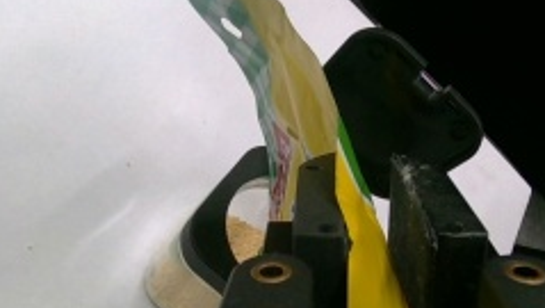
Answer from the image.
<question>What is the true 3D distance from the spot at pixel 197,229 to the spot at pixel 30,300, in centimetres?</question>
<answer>about 9.7 cm</answer>
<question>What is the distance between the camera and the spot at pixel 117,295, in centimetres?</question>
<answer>about 26.0 cm</answer>
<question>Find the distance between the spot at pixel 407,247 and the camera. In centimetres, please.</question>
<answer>about 8.9 cm</answer>
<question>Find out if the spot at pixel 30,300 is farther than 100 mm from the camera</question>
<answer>yes</answer>
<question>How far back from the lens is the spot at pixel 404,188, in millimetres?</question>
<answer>about 95 mm</answer>
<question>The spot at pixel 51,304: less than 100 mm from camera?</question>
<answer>no</answer>
